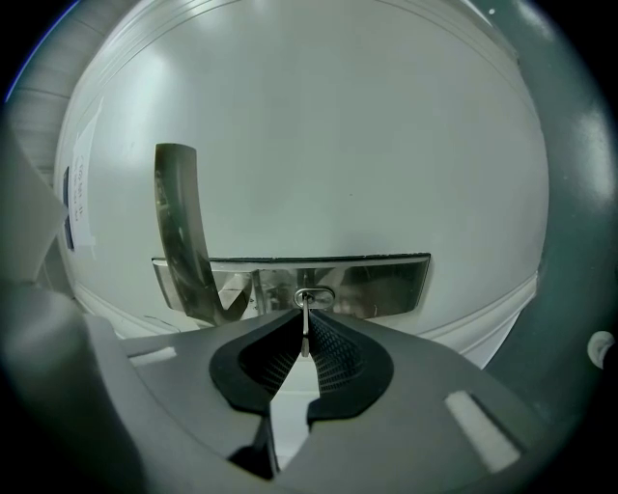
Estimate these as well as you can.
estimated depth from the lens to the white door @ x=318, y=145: 4.0 in.
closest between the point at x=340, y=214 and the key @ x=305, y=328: The key @ x=305, y=328.
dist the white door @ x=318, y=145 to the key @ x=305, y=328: 5.5 in.
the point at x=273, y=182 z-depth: 4.4 in.
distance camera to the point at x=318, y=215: 4.7 in.
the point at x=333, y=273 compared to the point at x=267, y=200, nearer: The point at x=267, y=200.
